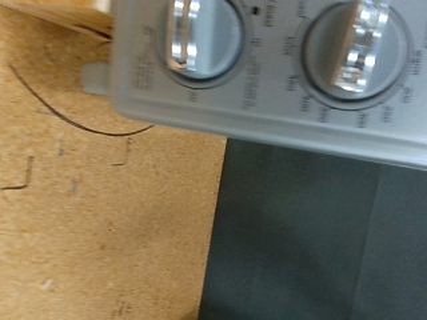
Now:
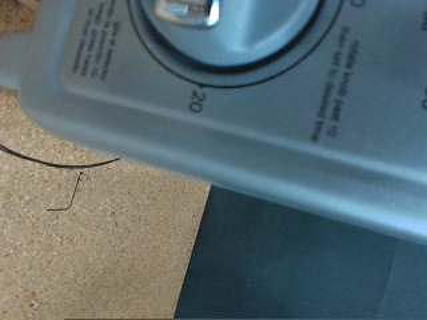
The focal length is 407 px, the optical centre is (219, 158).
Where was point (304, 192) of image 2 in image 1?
[244, 131]
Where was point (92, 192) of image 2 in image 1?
[138, 151]
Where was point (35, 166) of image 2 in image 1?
[101, 136]
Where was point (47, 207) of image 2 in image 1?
[111, 163]
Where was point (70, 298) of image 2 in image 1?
[133, 226]
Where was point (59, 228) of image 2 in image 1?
[120, 177]
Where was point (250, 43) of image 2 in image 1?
[211, 69]
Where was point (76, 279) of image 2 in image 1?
[136, 213]
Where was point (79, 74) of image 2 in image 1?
[138, 88]
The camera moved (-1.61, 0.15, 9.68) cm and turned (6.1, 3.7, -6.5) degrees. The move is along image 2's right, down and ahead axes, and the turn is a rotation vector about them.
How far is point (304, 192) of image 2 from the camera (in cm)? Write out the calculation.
Same point in image 1: (244, 131)
Lens distortion: small
Corrected for the turn = (244, 131) rotated by (-6.1, -3.7, 6.5) degrees = (218, 176)
Parallax in x = 218 - 304 = -86 px
Pixels from centre = 218 - 219 = -1 px
Depth = (focal length × move right - pixels from centre × move ahead) / parallax = (407 × (-1.61) - (-1) × 9.68) / (-86) = (-655.27 - (-9.68)) / (-86) = -645.59 / (-86) = 7.5 cm
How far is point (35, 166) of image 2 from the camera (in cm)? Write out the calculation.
Same point in image 1: (101, 136)
Lens distortion: small
Corrected for the turn = (101, 136) rotated by (-6.1, -3.7, 6.5) degrees = (73, 164)
Parallax in x = 73 - 35 = 38 px
Pixels from centre = 73 - 219 = -146 px
Depth = (focal length × move right - pixels from centre × move ahead) / parallax = (407 × (-1.61) - (-146) × 9.68) / 38 = (-655.27 - (-1413.28)) / 38 = 758.01 / 38 = 19.9 cm
